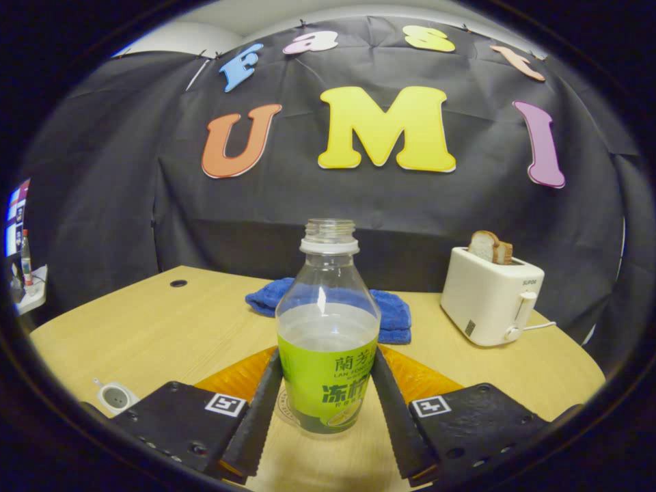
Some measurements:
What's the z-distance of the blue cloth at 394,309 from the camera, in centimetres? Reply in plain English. The blue cloth at 394,309 sits 40.6 cm from the camera.
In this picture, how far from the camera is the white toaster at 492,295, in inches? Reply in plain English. Measured from the camera, the white toaster at 492,295 is 10.6 in away.
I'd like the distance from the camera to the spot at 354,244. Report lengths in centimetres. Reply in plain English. Measured from the camera, the spot at 354,244 is 12.2 cm away.
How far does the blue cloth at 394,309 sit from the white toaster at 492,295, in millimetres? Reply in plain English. Between the white toaster at 492,295 and the blue cloth at 394,309, the distance is 197 mm.
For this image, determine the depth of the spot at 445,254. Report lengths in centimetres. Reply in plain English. The range from the camera to the spot at 445,254 is 49.3 cm.
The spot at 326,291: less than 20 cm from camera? Yes
